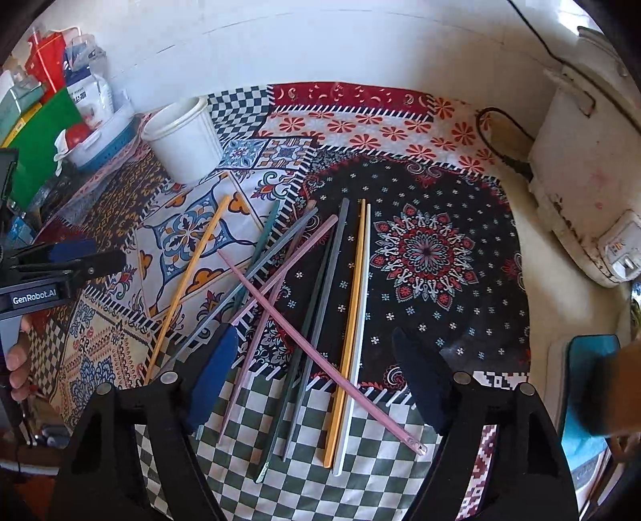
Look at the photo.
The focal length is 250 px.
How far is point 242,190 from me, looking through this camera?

26.6 cm

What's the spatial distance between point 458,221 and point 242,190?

23.8 cm

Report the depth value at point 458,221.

21.9 cm

